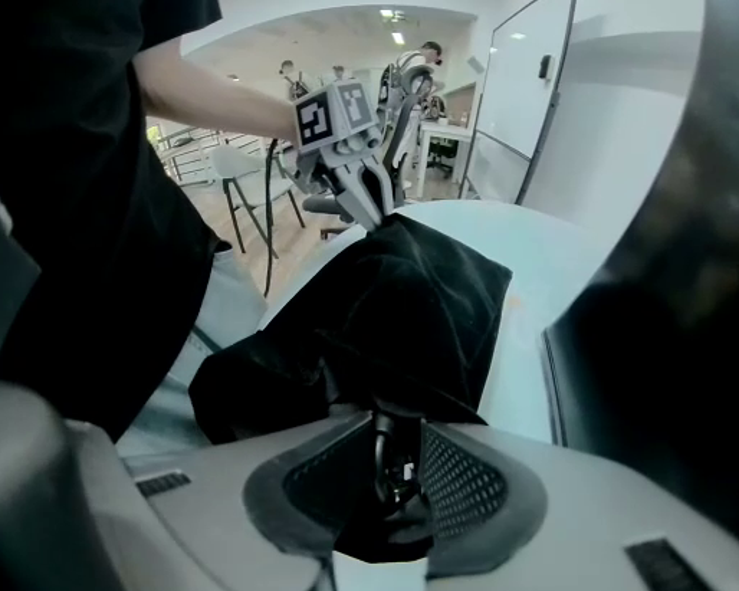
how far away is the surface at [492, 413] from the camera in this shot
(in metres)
0.18
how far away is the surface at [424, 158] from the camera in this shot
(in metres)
2.12
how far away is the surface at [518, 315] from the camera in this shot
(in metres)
0.26
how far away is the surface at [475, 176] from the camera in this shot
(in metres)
1.85
